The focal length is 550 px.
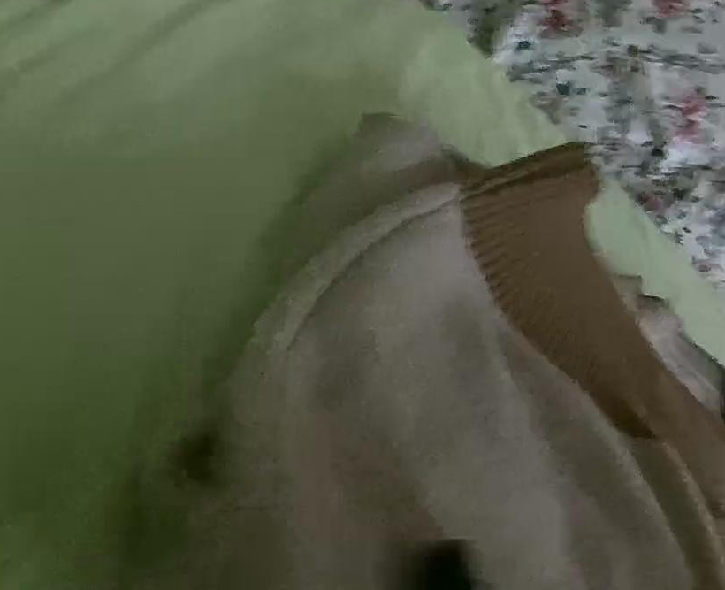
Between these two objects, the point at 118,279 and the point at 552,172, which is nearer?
the point at 118,279

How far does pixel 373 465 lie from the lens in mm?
125

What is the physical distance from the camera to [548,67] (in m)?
0.425

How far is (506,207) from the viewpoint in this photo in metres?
0.220

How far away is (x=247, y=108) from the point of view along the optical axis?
0.228 m

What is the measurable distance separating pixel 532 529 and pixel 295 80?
22.8 centimetres

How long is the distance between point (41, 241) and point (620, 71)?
436 mm

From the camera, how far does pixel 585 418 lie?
0.625 feet

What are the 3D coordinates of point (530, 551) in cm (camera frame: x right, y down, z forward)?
(4.8, 7.1, 13.6)

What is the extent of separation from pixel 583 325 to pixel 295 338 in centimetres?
15.0

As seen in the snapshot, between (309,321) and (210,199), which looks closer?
(309,321)

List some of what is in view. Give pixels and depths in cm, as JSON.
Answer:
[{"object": "garment", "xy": [475, 456], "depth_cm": 14.3}]

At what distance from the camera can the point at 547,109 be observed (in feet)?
1.449

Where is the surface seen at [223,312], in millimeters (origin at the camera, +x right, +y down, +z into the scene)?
(-41, 4, 157)

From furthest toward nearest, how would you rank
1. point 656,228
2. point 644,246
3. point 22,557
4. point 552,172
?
point 656,228
point 644,246
point 552,172
point 22,557

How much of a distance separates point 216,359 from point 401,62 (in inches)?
10.03

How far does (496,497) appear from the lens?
13.9cm

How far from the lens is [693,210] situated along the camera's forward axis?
42.8 centimetres
